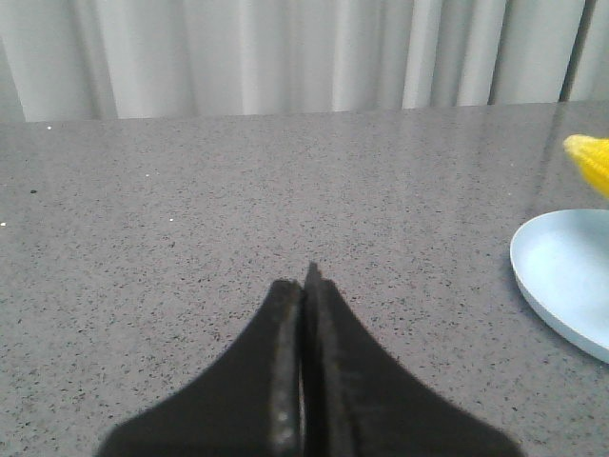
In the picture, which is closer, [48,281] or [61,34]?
[48,281]

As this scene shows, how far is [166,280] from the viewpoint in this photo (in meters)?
0.367

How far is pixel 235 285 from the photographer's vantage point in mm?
363

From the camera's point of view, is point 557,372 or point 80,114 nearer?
point 557,372

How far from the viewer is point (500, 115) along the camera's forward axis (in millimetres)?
673

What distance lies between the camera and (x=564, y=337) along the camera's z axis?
309mm

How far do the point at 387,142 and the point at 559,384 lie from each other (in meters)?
0.368

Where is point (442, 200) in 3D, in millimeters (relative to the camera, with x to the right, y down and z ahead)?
(138, -7, 470)

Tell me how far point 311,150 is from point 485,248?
250 mm

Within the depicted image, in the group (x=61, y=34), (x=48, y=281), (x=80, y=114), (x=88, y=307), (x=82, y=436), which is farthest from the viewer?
(x=80, y=114)

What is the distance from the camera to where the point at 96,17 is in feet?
1.994

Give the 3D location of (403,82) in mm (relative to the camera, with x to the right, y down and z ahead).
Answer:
(147, -186, 697)

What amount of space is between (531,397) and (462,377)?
39 mm

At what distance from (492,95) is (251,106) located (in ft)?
1.231

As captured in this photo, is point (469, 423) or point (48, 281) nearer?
point (469, 423)

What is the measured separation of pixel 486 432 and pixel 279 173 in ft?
1.542

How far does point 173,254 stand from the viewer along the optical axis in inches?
15.59

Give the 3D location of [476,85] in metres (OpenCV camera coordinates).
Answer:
(0.256, -0.183, 0.702)

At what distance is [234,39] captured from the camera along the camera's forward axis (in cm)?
63.4

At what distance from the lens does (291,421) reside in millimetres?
66

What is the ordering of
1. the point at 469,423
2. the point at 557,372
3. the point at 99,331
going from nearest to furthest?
the point at 469,423, the point at 557,372, the point at 99,331

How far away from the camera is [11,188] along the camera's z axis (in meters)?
0.496
